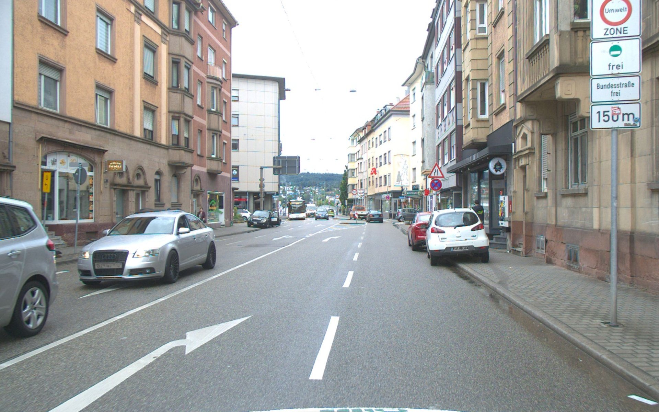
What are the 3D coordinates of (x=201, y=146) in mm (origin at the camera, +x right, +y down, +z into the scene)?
(-9411, -3796, 39227)

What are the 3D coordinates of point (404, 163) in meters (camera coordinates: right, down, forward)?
(9.65, -5.16, 77.10)

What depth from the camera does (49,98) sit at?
2140cm

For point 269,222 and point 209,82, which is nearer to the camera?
point 209,82

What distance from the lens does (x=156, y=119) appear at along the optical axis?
3098cm

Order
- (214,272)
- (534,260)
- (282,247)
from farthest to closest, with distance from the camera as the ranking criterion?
(282,247), (534,260), (214,272)

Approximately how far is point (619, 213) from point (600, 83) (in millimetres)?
4569

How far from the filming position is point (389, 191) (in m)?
79.7

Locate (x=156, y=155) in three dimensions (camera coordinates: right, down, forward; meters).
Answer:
(-9.92, -2.51, 30.76)

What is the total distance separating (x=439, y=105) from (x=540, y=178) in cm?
2319

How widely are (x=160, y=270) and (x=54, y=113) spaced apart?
43.0 feet

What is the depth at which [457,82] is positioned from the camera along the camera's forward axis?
29.6 meters

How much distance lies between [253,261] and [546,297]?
933 centimetres

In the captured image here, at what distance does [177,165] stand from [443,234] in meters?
21.6

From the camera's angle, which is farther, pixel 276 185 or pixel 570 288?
pixel 276 185

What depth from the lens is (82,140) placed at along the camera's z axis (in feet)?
75.3

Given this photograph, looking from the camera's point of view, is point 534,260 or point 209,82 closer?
point 534,260

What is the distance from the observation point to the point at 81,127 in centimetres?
2293

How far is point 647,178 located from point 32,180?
19.1 meters

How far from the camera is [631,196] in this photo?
1048 cm

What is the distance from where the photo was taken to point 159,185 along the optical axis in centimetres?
3195

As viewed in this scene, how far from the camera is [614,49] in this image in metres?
7.16

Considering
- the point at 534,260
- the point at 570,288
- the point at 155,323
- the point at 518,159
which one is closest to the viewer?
the point at 155,323
